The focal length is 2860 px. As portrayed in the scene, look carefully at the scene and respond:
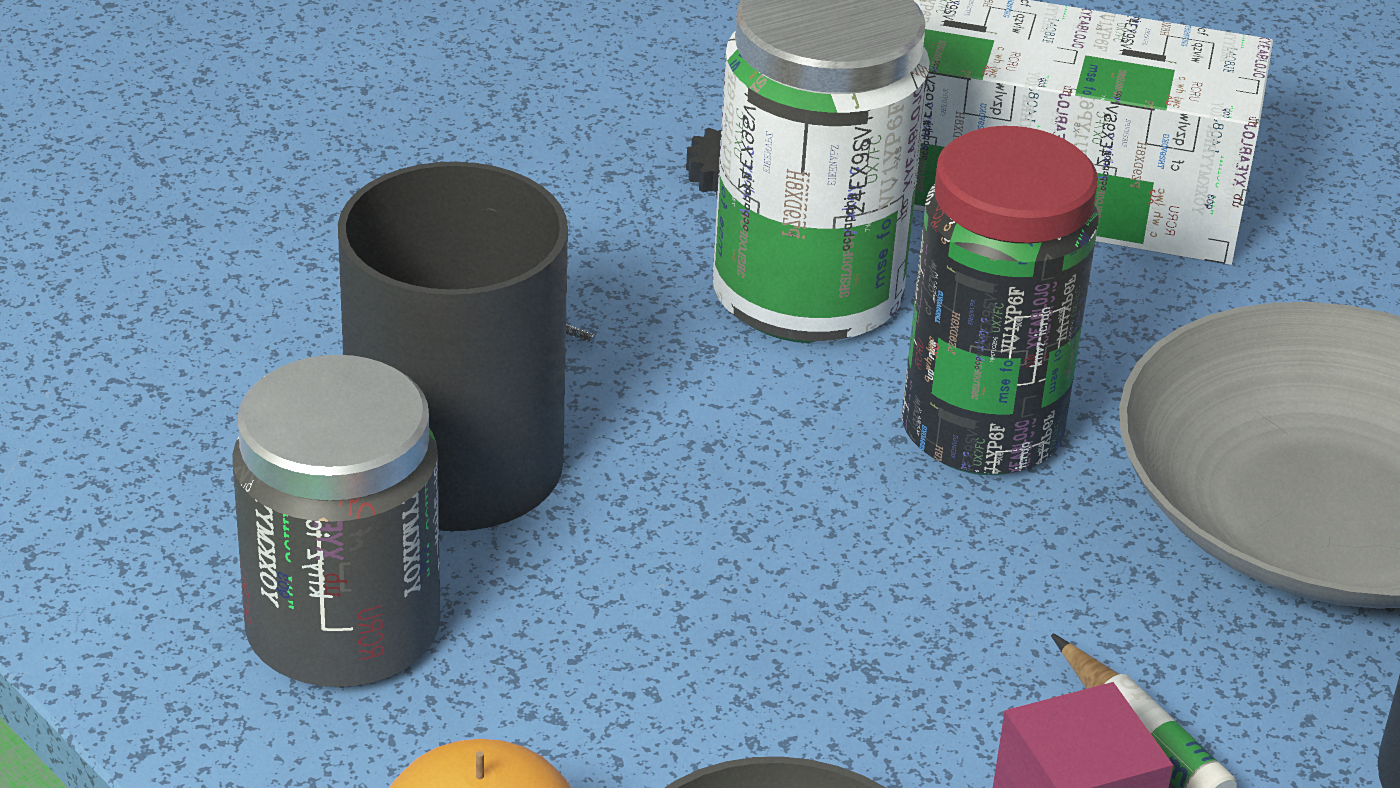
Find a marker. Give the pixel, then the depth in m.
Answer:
(1157, 722), 1.004 m

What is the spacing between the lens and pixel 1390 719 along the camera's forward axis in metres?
1.00

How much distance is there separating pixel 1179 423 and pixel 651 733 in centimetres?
26.6

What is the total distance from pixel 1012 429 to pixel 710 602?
5.53 inches

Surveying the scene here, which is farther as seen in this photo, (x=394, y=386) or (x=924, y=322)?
(x=924, y=322)

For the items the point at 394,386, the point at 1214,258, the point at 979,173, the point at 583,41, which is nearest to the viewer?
the point at 394,386

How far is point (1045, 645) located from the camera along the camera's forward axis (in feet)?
3.46

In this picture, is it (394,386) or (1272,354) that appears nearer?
(394,386)

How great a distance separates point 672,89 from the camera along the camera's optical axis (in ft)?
4.40

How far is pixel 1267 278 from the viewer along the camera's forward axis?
1.24m

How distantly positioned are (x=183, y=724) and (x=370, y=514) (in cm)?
10.9

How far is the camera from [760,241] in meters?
1.16

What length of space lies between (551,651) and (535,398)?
0.316 feet

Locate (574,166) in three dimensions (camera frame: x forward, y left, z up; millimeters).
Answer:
(1287, 56, 102)

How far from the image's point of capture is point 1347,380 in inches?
45.83

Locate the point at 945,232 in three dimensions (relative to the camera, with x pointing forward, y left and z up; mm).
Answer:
(1070, -92, 60)

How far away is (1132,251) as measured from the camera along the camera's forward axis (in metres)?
1.25

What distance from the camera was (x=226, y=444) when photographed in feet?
3.69
